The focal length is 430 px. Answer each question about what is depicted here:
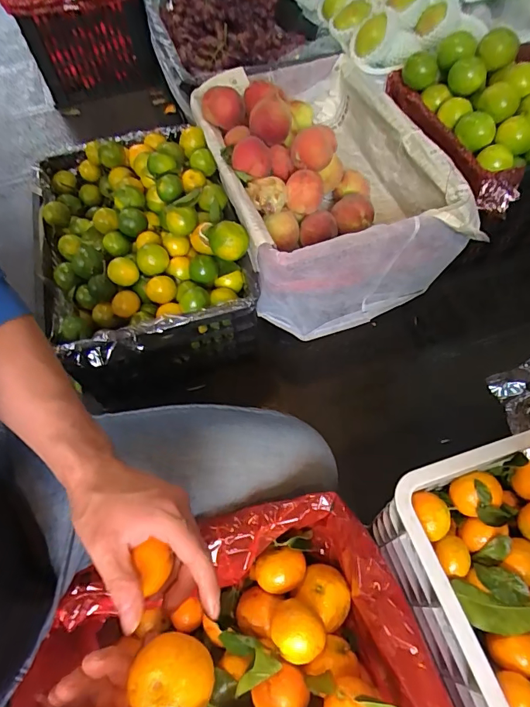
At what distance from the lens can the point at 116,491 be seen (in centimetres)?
33.7

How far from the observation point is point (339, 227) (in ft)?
2.478

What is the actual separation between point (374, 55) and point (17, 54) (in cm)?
111.6

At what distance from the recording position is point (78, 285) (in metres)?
0.697

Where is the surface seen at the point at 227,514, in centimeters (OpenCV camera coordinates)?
(-4.1, 17.4, 46.6)

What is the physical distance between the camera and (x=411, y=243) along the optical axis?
2.201 feet

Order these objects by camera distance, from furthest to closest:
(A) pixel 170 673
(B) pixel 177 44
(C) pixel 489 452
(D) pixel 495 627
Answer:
(B) pixel 177 44 → (C) pixel 489 452 → (D) pixel 495 627 → (A) pixel 170 673

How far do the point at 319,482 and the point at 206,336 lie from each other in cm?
31.1

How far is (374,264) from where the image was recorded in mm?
687

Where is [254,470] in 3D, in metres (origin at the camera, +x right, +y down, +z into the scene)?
(-0.012, 0.134, 0.492)

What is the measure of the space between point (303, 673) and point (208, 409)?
0.295 metres

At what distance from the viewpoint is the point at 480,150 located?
0.718 m

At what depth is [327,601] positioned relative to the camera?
0.475 metres

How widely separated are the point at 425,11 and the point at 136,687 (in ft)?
3.397

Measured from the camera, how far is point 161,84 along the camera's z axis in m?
1.127

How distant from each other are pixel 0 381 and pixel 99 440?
93 millimetres

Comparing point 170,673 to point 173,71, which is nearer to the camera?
point 170,673

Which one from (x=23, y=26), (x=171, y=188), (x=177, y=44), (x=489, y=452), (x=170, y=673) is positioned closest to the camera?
(x=170, y=673)

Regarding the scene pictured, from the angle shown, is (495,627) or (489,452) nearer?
(495,627)

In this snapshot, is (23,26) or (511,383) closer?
(511,383)

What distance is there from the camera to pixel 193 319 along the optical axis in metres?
0.645

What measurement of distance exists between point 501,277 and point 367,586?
72.6 cm

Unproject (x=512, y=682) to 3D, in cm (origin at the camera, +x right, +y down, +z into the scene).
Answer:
(23.0, 30.6, 40.1)
